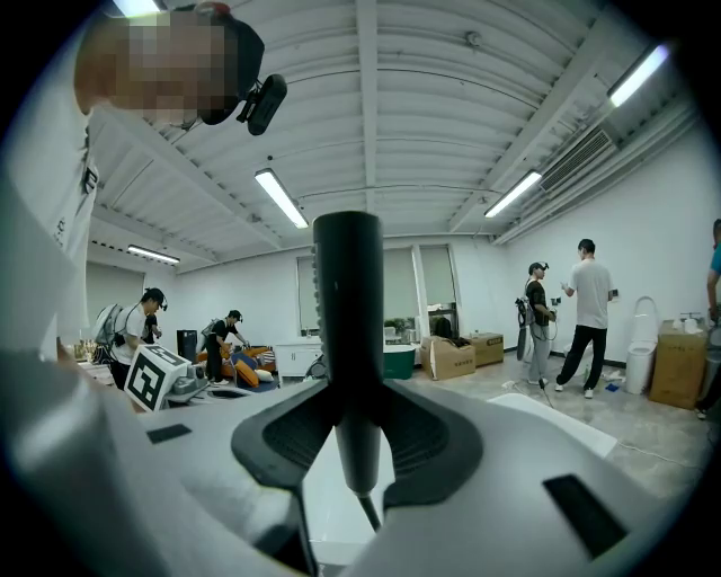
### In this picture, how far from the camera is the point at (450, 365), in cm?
238.0 centimetres

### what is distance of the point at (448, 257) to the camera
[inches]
133.9 inches

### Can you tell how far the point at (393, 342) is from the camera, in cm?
335.4 centimetres

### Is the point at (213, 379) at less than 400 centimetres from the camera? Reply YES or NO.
YES

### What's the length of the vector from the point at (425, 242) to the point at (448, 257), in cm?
63.3 centimetres

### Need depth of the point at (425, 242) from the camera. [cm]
333.7 centimetres

